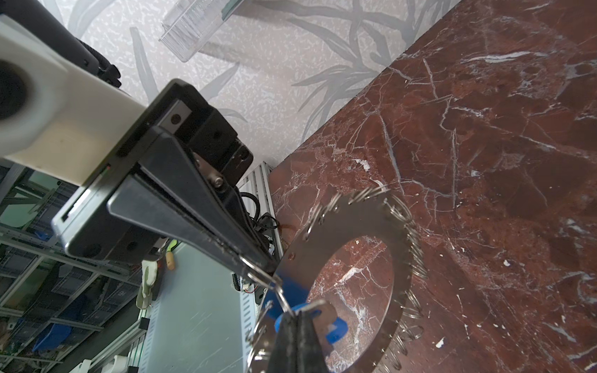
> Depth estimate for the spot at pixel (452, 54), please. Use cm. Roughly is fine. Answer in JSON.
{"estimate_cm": 49}
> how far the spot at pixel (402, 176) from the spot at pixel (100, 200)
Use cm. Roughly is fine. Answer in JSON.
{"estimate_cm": 41}
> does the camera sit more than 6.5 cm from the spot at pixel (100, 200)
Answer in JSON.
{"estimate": true}
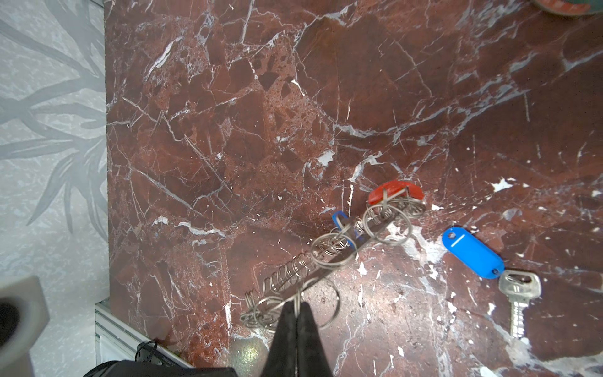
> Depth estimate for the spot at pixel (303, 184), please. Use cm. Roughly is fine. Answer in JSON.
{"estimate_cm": 26}
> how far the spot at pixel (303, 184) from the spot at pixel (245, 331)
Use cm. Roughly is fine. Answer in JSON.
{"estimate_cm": 22}
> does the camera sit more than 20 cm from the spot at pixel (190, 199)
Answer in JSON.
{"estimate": true}
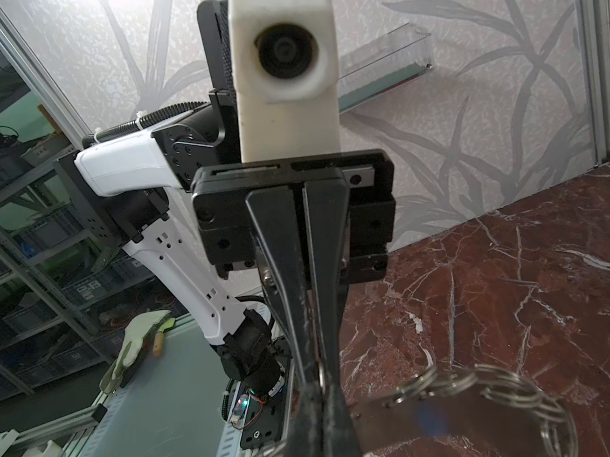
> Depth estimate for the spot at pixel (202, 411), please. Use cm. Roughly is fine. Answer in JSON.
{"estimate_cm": 62}
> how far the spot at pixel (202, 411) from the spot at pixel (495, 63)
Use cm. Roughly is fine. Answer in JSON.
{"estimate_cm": 86}
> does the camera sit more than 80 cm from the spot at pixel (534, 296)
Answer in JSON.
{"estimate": false}
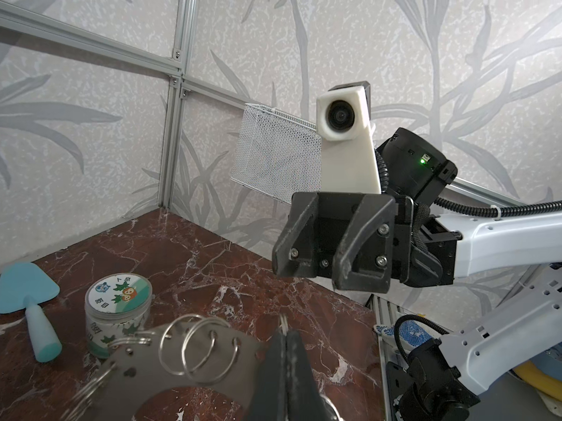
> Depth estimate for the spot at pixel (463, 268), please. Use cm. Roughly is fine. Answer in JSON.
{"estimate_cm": 26}
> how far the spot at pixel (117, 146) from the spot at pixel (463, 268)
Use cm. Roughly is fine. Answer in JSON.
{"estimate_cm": 73}
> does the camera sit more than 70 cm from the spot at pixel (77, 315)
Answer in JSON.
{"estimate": false}
